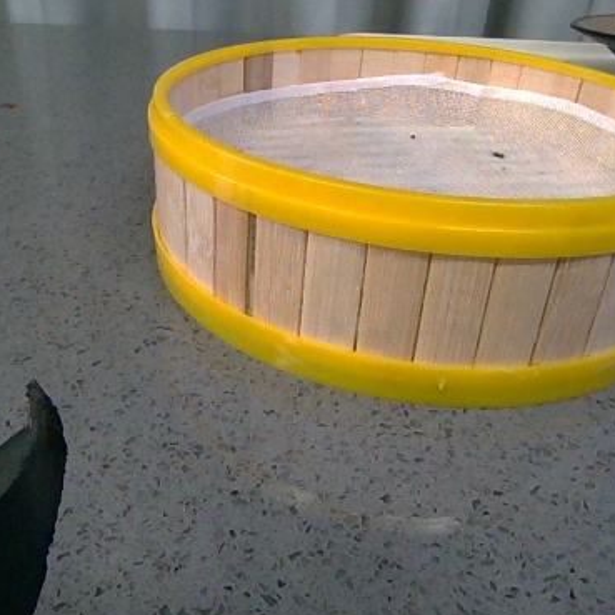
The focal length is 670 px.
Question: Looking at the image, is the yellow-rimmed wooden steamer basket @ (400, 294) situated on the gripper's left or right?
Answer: With respect to the fingers, the yellow-rimmed wooden steamer basket @ (400, 294) is located on the right.

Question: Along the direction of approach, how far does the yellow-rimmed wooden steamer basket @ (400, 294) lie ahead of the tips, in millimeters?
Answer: In the gripper's forward direction, the gap from the tips to the yellow-rimmed wooden steamer basket @ (400, 294) measures 84 millimeters.

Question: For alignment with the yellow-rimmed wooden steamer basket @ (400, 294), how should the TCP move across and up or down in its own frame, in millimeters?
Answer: In the tool frame, pointing the fingers straight at the yellow-rimmed wooden steamer basket @ (400, 294) calls for a shift of 26 millimeters right and 22 millimeters down.

